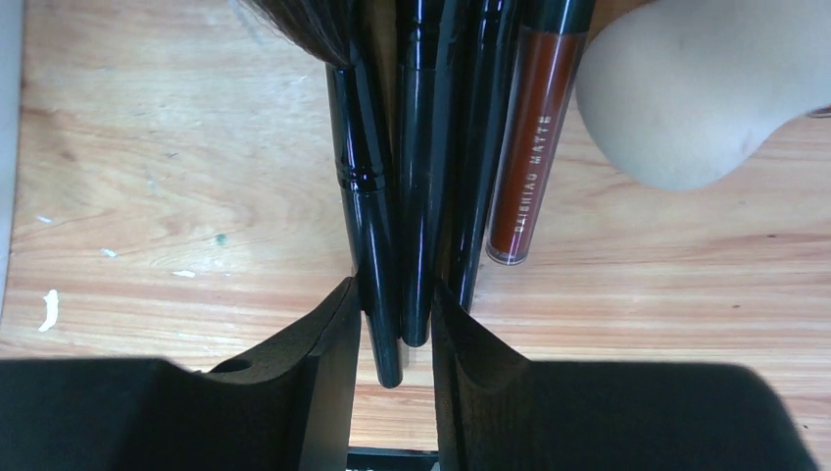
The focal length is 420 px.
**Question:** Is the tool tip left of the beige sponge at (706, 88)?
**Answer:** Yes.

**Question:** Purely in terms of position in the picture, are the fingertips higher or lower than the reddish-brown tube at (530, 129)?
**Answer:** Lower.

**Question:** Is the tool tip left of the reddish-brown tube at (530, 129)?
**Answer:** Yes.

